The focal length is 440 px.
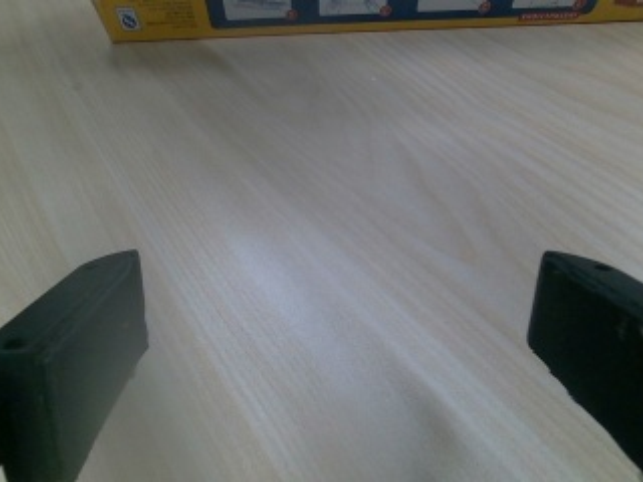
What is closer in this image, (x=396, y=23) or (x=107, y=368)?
(x=107, y=368)

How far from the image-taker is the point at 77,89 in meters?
0.23

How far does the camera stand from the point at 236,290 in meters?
0.16

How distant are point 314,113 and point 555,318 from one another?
15.6 cm

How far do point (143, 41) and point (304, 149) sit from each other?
129 millimetres

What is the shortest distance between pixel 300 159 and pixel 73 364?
147 millimetres

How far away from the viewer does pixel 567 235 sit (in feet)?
0.58

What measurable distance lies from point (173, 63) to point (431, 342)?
7.78 inches

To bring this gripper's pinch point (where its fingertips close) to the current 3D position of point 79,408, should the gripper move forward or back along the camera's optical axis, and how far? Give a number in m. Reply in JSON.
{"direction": "back", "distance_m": 0.046}

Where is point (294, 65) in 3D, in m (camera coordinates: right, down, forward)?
(-0.015, -0.095, 0.234)

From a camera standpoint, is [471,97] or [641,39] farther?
[641,39]

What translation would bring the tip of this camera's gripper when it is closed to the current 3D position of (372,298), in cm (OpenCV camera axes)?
(1.6, 1.5, 4.9)

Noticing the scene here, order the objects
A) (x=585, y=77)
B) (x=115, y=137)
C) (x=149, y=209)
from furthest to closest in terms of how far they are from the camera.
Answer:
1. (x=585, y=77)
2. (x=115, y=137)
3. (x=149, y=209)

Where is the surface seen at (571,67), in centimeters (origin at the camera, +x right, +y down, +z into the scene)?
(12.9, -9.0, 23.2)

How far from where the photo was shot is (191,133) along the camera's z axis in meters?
0.21

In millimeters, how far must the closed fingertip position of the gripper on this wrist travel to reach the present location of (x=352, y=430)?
59

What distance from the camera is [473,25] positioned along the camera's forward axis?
250 millimetres

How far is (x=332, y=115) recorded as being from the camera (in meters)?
0.21

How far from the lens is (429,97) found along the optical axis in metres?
0.22

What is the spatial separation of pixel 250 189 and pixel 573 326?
13.6cm

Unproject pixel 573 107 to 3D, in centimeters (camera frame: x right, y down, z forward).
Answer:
(12.1, -6.4, 21.6)

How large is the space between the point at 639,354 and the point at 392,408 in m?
0.08

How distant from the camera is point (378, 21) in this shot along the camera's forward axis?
0.24 m

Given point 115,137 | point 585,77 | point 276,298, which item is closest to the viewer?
point 276,298

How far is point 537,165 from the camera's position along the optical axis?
196 mm

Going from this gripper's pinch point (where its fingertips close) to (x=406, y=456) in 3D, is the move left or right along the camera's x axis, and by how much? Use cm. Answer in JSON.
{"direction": "right", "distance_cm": 2.3}

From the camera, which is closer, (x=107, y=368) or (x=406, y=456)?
(x=107, y=368)
